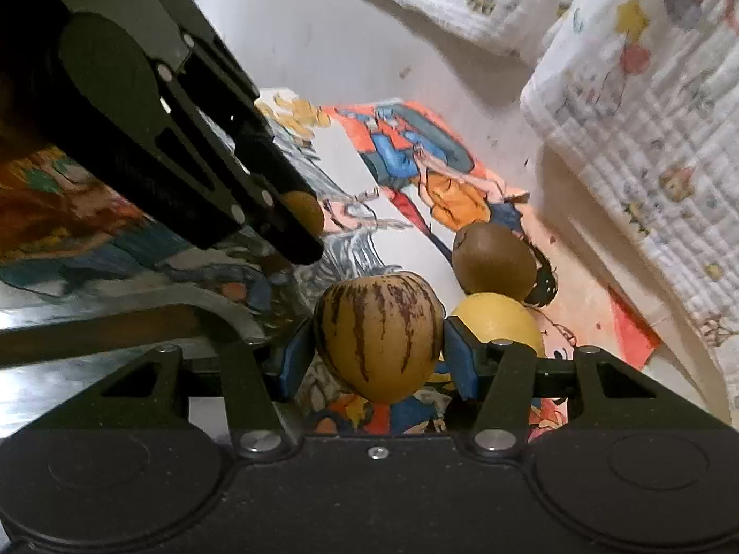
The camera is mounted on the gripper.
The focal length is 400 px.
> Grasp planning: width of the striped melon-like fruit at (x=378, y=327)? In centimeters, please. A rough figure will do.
4 centimeters
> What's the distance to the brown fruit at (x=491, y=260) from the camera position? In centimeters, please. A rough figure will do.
25 centimeters
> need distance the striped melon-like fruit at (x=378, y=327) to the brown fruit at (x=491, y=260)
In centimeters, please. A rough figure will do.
15 centimeters
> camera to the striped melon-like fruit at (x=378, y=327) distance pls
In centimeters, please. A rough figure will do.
12 centimeters
